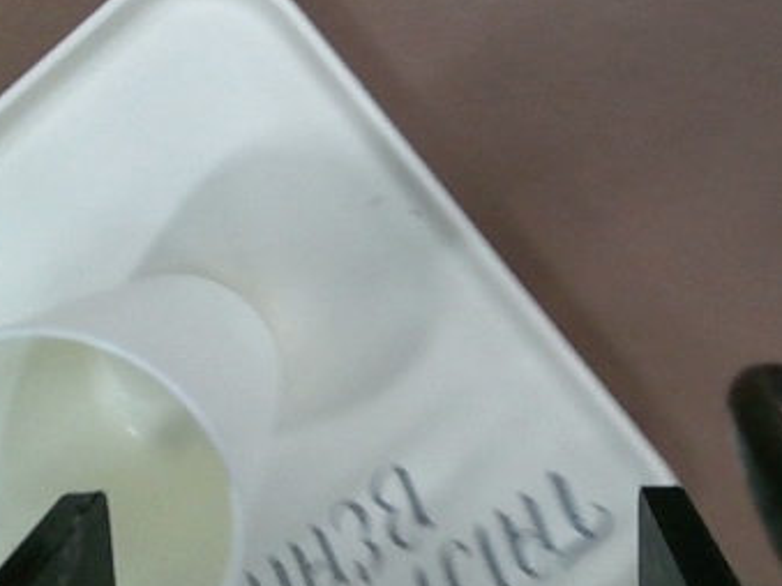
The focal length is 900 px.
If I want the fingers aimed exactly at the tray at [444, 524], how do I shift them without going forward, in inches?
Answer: right 0.6, down 2.0
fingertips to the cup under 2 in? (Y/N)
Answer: N
